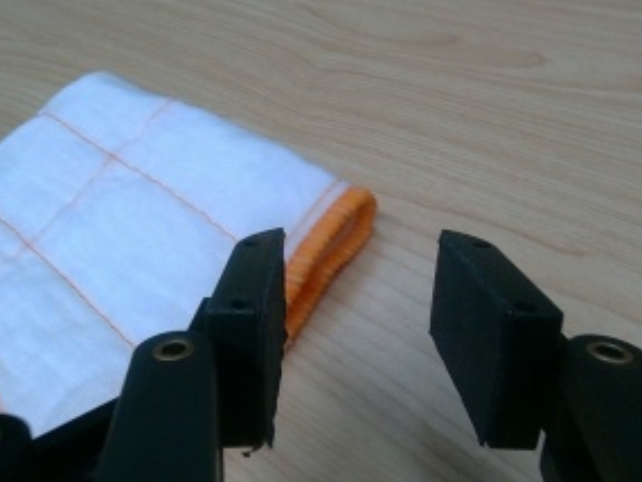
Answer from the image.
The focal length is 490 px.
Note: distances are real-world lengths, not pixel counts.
The spot at pixel <46, 55> lies at a distance from the spot at pixel <219, 152> of about 19.7 cm.
Seen from the camera, the spot at pixel <46, 55> lies at a depth of 29.5 cm.
The spot at pixel <582, 197> and the spot at pixel <197, 201> sit about 13.1 cm from each other.
Comparing the spot at pixel <255, 368> with the spot at pixel <492, 224>, the object at greater depth is the spot at pixel <492, 224>.
In this image, the depth of the spot at pixel <321, 327> is roughly 15.3 cm.
The camera sees the spot at pixel <197, 201> at a depth of 16.4 cm.
